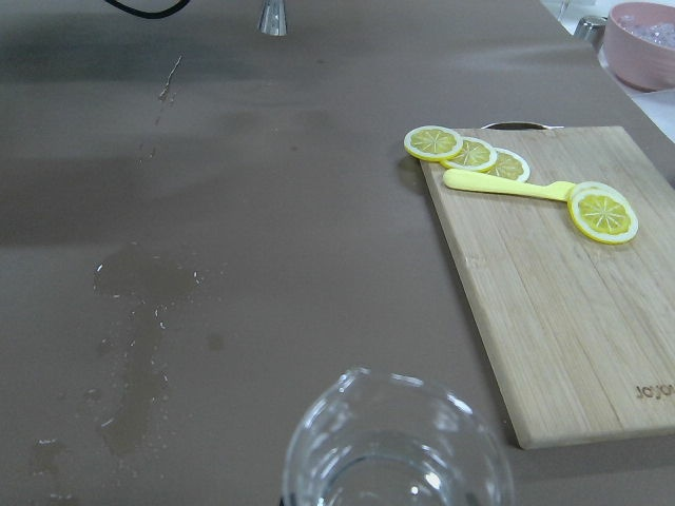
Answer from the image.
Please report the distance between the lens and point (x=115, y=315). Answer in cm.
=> 36.0 cm
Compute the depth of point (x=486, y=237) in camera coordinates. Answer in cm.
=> 41.5 cm
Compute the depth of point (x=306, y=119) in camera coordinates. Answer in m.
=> 0.544 m
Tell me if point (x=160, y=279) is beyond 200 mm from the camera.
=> yes
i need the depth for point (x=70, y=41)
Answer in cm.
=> 62.6 cm
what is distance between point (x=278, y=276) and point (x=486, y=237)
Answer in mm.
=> 178 mm
